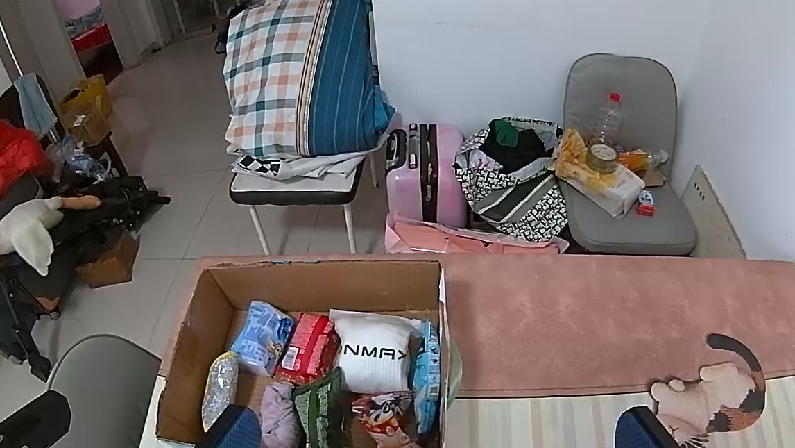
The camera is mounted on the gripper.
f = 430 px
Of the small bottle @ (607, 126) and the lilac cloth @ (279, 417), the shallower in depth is the lilac cloth.
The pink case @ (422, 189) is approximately 18.4 centimetres in width.
